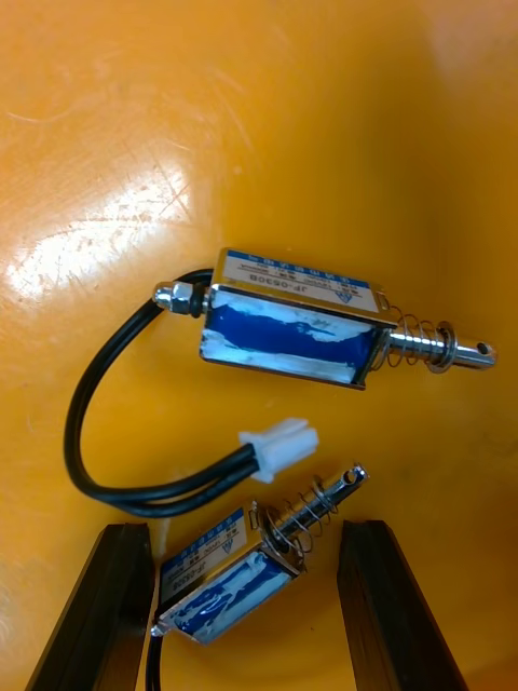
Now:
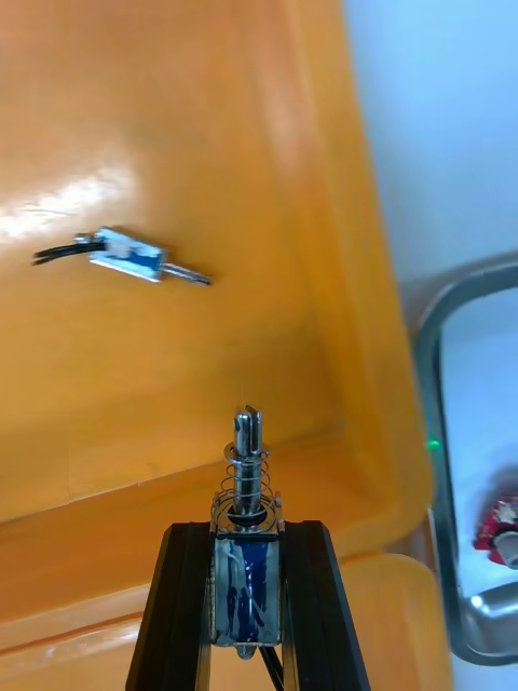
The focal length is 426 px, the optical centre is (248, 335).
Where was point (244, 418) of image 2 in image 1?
moved
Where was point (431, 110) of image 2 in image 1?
out of view
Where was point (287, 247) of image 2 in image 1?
out of view
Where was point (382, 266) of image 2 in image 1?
out of view
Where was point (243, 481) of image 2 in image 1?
moved
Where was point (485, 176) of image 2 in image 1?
out of view
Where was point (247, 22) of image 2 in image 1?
out of view
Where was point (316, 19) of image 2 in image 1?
out of view
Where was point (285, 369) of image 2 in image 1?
out of view
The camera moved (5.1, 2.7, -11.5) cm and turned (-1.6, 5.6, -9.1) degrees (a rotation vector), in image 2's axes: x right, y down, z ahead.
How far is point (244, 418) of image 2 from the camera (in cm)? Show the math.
In image 1: it moved, so can't triangulate
Depth ≈ 9.6 cm
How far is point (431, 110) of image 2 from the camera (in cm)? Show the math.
In image 1: out of view, so can't triangulate
Depth ≈ 19.0 cm
